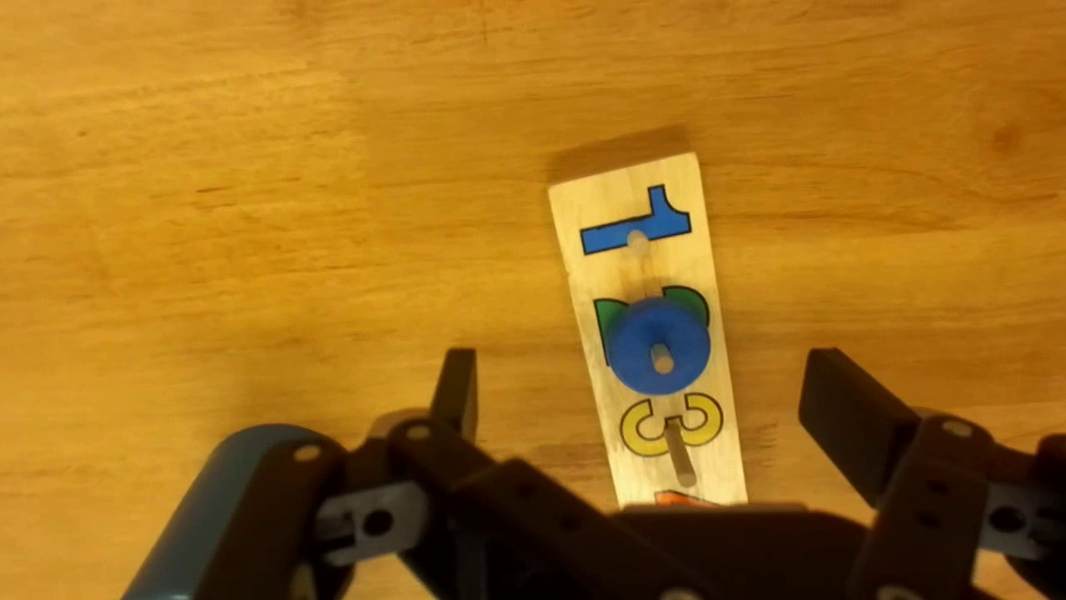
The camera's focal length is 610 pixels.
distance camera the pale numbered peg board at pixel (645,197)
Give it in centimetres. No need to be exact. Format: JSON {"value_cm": 22}
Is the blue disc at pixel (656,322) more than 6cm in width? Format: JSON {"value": false}
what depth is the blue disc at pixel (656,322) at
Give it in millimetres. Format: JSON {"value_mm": 229}
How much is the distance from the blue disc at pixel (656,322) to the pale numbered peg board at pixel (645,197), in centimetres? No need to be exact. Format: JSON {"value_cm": 5}
